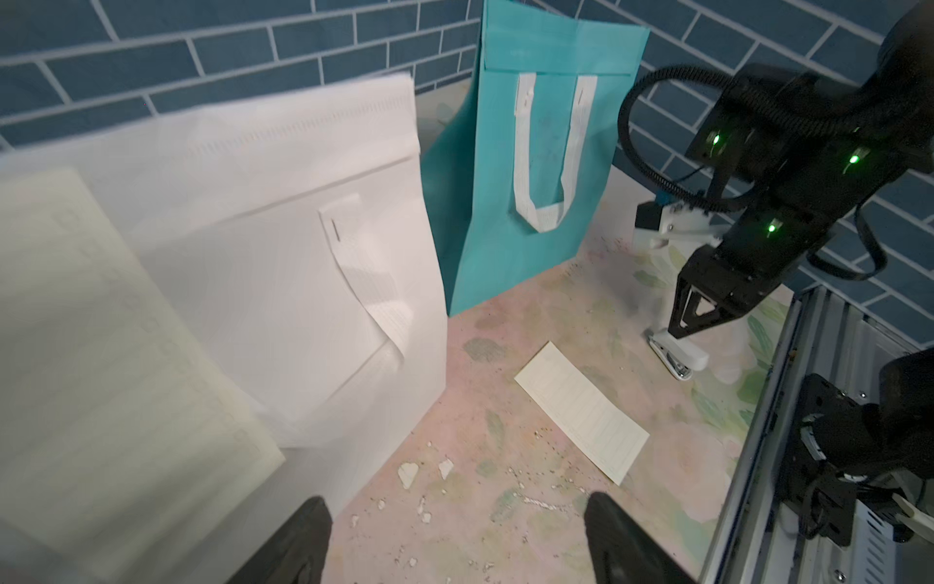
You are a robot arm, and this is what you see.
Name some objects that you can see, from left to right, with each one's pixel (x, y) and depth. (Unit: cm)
white fabric bag: [290, 234]; 14.7 cm
teal tote bag: [513, 186]; 30.5 cm
white paper scrap: [612, 440]; 34.8 cm

